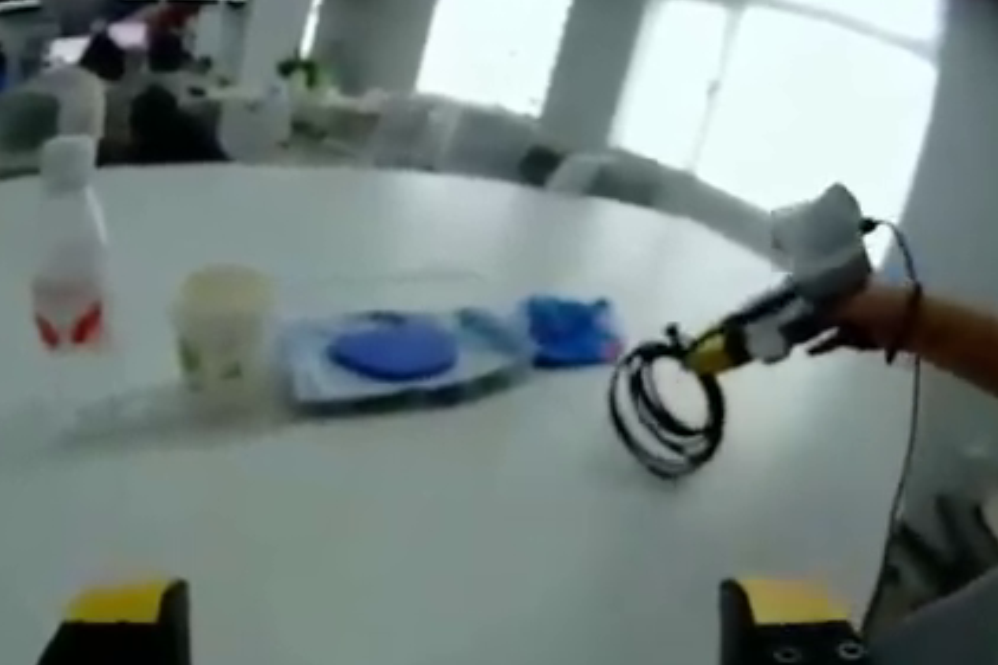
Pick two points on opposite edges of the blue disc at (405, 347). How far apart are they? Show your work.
True size ≈ 10.8 cm
Edge pixels: (327, 347), (457, 347)
Apparent size = 457 - 327 = 130 px
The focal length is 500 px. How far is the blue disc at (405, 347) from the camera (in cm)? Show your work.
Depth = focal length × true size / apparent size = 500 × 10.8 / 130 = 41.5 cm
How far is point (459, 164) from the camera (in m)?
2.447
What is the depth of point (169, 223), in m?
0.573
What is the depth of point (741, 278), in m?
1.118
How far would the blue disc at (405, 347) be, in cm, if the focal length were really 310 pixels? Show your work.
Depth = focal length × true size / apparent size = 310 × 10.8 / 130 = 25.8 cm
